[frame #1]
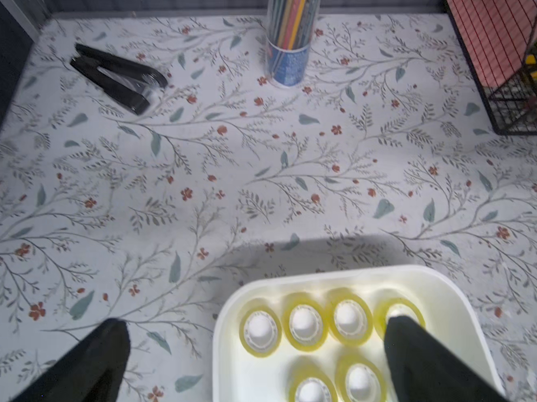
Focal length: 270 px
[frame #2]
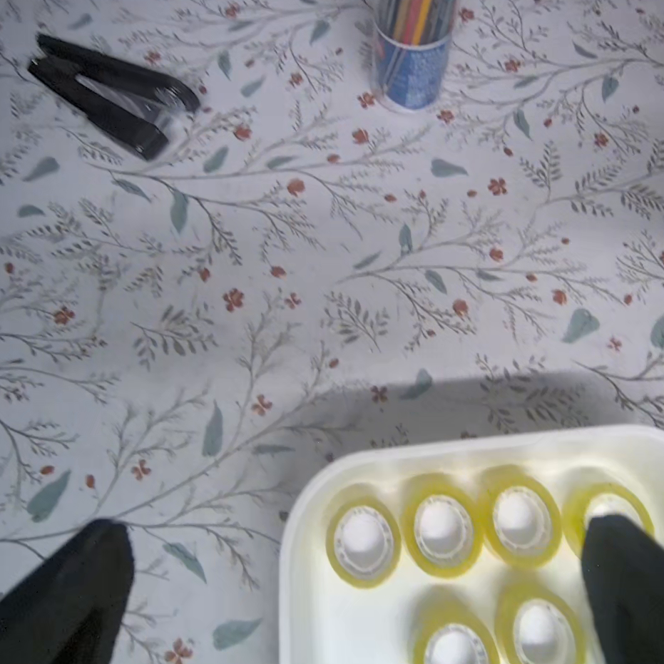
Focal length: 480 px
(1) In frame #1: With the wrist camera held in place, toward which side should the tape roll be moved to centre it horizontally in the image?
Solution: left
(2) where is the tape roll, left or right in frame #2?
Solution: right
